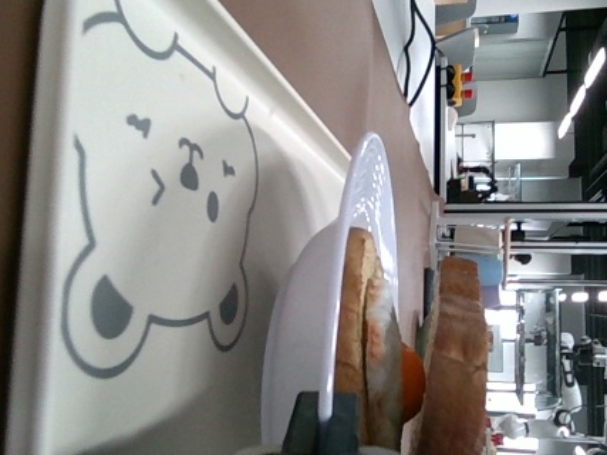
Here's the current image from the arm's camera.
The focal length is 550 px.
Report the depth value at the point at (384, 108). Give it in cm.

59.0 centimeters.

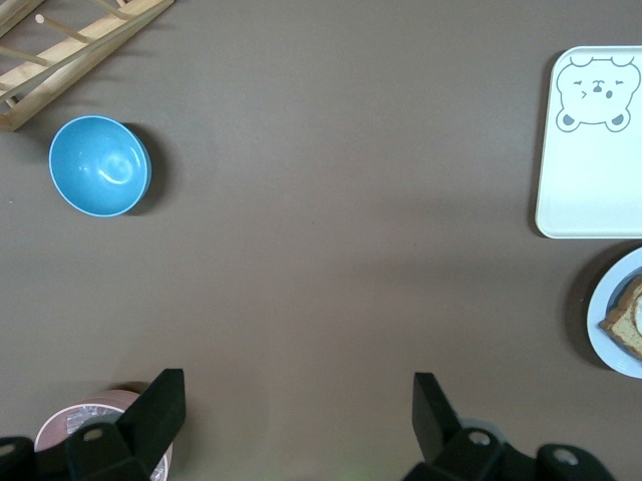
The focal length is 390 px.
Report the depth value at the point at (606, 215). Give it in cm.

57.5 centimeters.

